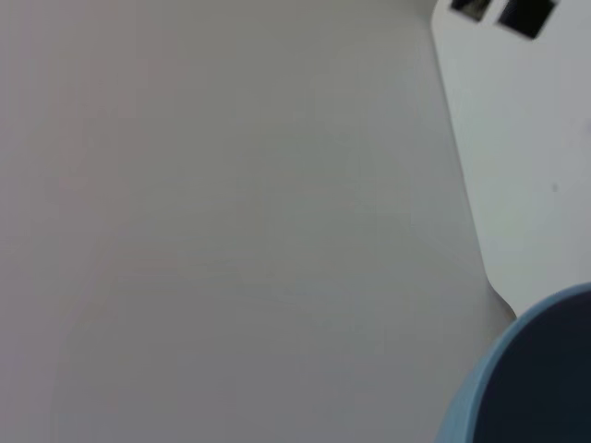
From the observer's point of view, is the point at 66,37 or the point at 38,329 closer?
the point at 38,329

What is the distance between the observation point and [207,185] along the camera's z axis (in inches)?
18.25

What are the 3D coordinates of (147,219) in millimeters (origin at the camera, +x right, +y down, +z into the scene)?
(-108, -4, 428)

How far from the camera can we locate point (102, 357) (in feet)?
1.205

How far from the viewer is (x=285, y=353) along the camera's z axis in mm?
412

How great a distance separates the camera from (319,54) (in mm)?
604

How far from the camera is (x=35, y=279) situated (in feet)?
1.239

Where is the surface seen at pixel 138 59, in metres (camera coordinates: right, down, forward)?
(-0.134, -0.147, 0.506)

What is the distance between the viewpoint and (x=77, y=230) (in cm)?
40.5

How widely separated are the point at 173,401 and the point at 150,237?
12.1 centimetres

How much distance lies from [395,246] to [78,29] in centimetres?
34.0

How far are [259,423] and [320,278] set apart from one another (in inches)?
4.98

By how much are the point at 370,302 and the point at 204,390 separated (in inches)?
6.17

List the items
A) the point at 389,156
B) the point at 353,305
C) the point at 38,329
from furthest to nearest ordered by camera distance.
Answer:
1. the point at 389,156
2. the point at 353,305
3. the point at 38,329

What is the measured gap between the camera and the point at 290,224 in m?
0.474

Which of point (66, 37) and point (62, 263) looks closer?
point (62, 263)

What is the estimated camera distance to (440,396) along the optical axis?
1.442 feet

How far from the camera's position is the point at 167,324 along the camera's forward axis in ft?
1.289

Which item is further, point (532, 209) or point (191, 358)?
point (532, 209)

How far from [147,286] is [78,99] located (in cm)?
17.3

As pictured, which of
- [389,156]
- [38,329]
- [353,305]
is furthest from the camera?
[389,156]

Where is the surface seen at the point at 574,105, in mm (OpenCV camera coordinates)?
(229, -95, 456)

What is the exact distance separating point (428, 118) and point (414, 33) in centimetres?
14.3
